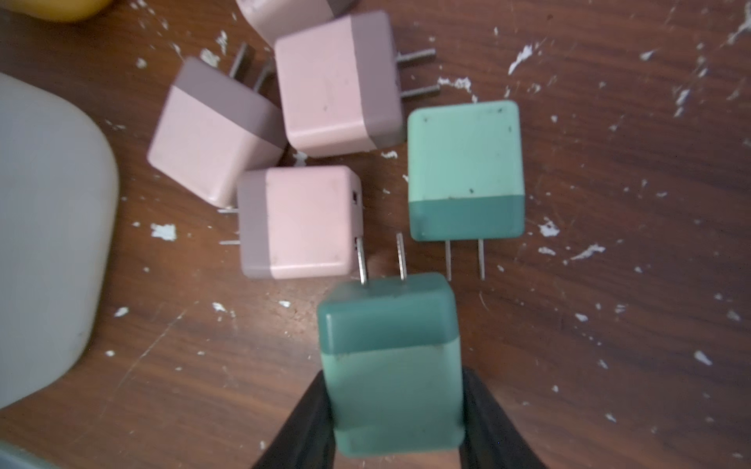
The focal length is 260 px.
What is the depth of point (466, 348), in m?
0.124
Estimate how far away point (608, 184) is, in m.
0.118
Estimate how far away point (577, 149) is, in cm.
12.0
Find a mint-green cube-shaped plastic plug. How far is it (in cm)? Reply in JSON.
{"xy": [465, 139], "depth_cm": 10.0}
